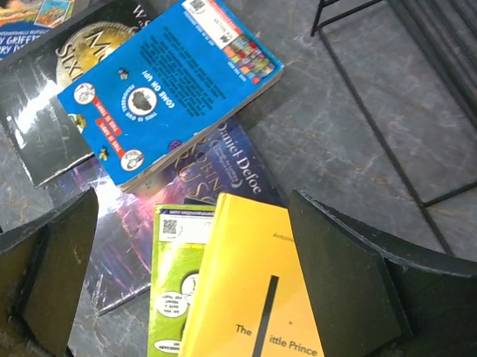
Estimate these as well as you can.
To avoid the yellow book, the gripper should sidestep left.
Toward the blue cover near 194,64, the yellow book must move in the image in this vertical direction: up.
